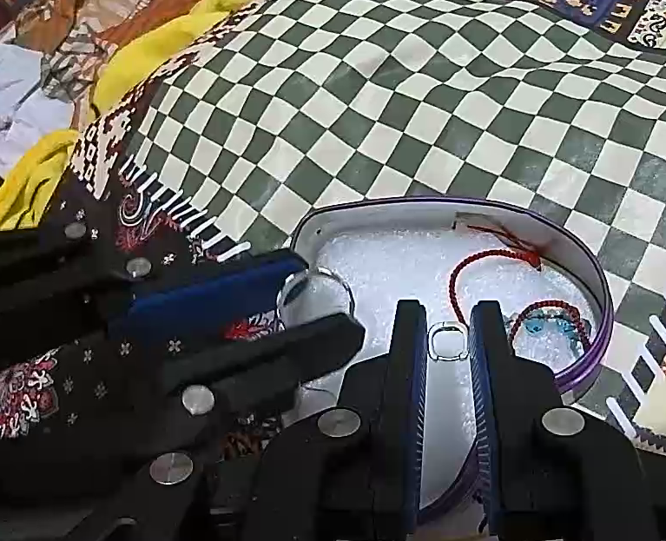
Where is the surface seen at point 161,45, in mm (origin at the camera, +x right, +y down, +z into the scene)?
(-127, -152, 345)

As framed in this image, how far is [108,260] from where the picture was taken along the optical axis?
0.466 feet

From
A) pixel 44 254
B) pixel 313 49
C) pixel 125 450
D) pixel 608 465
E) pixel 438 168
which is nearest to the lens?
pixel 608 465

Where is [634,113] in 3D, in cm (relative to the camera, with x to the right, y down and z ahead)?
(10.8, -5.5, 16.6)

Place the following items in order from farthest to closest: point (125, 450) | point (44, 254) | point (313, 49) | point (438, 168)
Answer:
point (313, 49)
point (438, 168)
point (44, 254)
point (125, 450)

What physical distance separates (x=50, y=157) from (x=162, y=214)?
361 mm

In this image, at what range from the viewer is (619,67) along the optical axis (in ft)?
0.64

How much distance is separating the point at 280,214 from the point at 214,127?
0.06 m

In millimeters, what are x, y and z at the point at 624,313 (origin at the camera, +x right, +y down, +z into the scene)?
(91, 16, 152)

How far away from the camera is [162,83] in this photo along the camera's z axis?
269mm

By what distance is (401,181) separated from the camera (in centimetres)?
20.1

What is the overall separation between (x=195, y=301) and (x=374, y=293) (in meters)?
0.06

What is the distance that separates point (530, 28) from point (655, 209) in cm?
11.6

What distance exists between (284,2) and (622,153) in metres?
0.19

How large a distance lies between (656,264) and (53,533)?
7.10 inches

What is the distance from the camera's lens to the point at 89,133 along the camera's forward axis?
30.9cm

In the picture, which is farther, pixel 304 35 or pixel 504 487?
pixel 304 35

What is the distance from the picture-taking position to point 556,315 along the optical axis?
13.8cm

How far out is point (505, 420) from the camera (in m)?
0.08

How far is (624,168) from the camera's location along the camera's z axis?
16.2cm

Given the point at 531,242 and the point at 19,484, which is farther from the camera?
the point at 531,242

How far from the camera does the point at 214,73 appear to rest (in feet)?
0.81

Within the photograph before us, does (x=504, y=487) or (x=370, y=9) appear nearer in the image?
(x=504, y=487)
